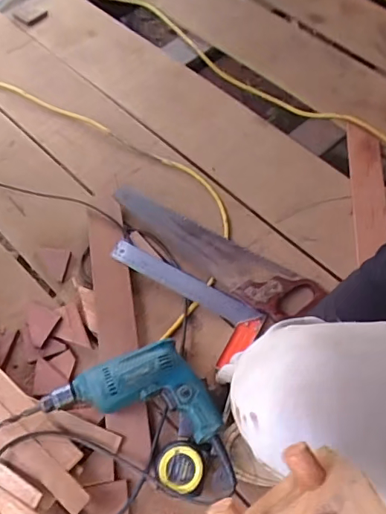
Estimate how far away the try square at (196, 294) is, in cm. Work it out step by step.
Edges: (120, 240), (231, 360)
True span ≈ 28.9 cm
Apparent span = √((231 - 120)² + (360 - 240)²) = 163 px
Focal length ≈ 460 px
Distance from the camera = focal length · true span / apparent span = 460 · 28.9 / 163 = 81.6 cm
